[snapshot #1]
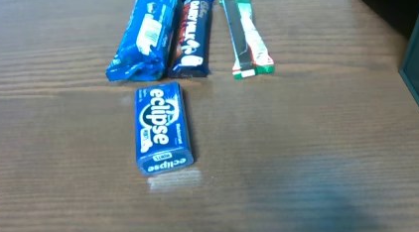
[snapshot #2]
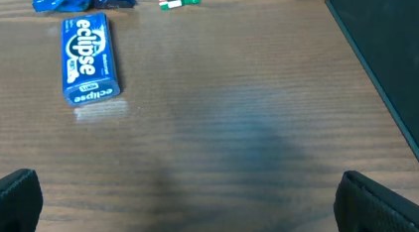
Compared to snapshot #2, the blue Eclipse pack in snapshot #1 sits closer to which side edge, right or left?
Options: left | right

right

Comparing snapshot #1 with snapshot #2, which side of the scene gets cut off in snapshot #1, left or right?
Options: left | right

right

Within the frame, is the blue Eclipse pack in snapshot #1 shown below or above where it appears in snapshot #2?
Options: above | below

below

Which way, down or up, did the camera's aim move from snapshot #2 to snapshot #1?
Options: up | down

up

